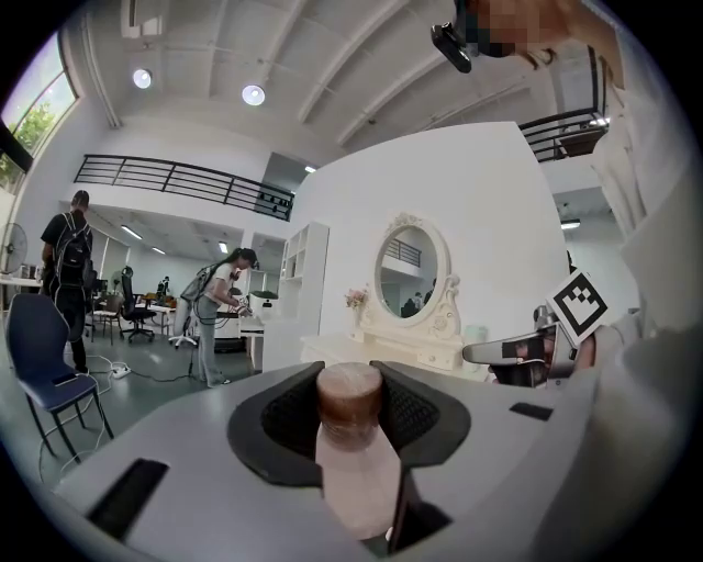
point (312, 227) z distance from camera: 1.79m
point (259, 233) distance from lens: 3.33m
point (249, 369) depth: 1.86m
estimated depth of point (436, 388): 0.07m
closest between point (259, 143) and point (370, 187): Point (370, 187)
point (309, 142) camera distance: 4.03m
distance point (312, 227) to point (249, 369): 1.98m
